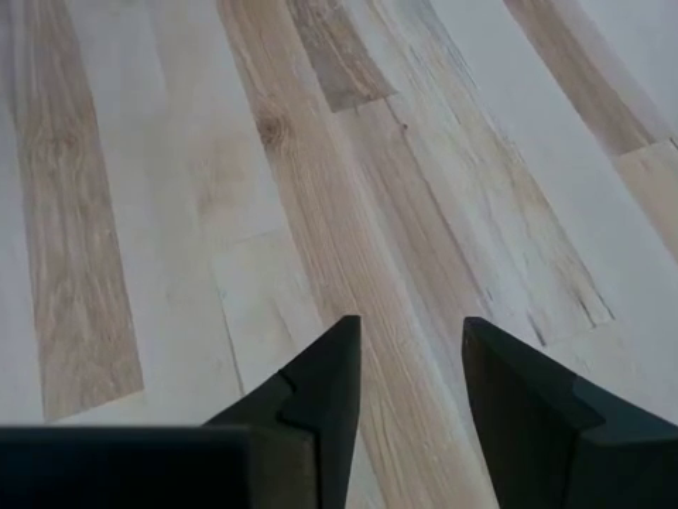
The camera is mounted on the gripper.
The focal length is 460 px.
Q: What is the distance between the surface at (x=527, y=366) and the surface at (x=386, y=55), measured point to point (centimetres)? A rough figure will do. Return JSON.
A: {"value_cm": 25}
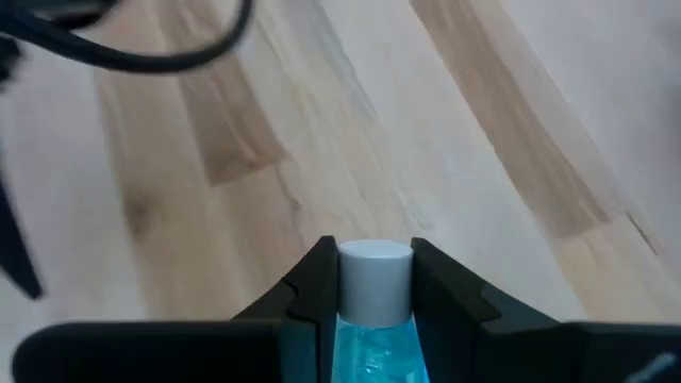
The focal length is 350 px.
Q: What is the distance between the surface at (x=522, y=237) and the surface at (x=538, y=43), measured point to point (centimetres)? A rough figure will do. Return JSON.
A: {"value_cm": 10}
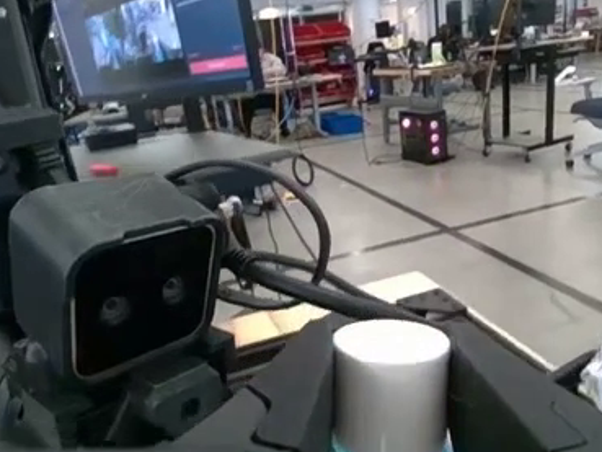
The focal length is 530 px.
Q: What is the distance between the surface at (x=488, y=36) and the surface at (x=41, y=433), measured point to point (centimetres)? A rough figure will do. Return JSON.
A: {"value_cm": 515}
